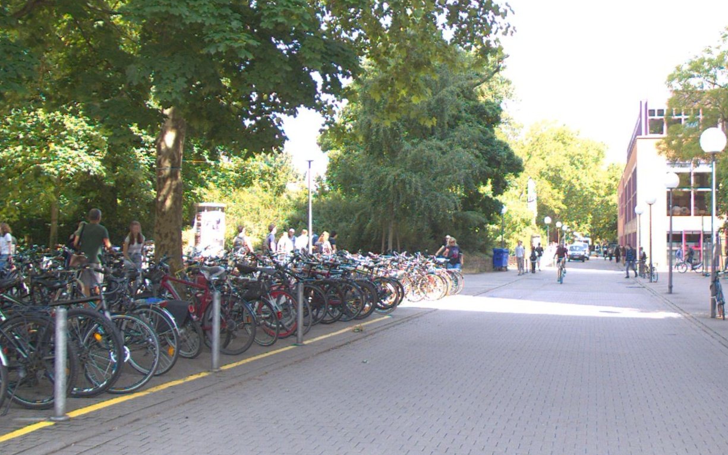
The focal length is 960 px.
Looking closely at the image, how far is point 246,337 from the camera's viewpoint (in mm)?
14045

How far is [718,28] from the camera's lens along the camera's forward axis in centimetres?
5079

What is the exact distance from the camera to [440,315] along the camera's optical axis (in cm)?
1967

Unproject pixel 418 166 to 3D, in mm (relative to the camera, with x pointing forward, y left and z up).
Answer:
(42566, -2396, 2596)

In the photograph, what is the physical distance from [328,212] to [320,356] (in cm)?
3408

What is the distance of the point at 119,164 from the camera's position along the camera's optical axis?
104 feet

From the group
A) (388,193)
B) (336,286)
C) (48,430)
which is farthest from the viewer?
(388,193)

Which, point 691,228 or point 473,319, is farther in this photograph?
point 691,228

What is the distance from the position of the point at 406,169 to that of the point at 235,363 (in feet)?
103

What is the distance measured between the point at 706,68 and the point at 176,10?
46628 millimetres

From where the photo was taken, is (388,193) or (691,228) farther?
(691,228)

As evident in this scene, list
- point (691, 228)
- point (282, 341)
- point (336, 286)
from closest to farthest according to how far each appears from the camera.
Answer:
1. point (282, 341)
2. point (336, 286)
3. point (691, 228)

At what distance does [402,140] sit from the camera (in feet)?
147

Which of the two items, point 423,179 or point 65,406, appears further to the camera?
point 423,179

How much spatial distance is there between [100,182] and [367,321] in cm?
1870

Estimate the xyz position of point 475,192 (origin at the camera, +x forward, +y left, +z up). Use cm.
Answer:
(5755, -673, 204)

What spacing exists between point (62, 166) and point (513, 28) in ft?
52.3

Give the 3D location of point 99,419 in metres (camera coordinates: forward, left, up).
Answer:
(7.84, 2.10, -1.46)

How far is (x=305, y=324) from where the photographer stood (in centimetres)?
1609

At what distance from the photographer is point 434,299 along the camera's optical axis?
970 inches

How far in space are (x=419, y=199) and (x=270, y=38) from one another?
33.1 m

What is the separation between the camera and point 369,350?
1298 cm

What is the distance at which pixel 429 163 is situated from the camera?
42.4 meters
